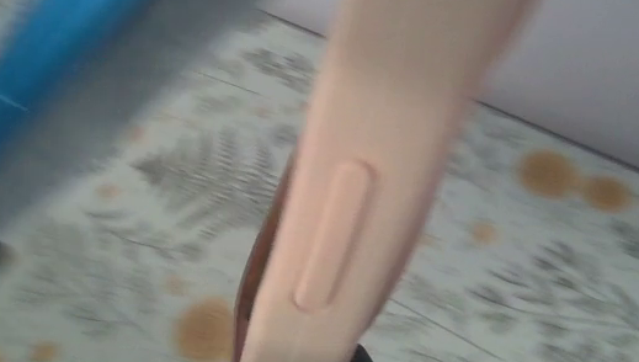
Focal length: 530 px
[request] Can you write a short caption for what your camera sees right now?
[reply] A pale pink object seen close up over a surface with a leafy pattern.
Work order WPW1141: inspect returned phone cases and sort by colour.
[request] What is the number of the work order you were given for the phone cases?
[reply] WPW1141
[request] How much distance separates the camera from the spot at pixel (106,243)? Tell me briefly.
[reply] Maybe 403 mm.
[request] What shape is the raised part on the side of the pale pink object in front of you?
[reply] It is a long, narrow bar with rounded ends.
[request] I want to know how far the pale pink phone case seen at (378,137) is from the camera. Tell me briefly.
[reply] Roughly 47 mm.
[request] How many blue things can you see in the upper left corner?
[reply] Just one.
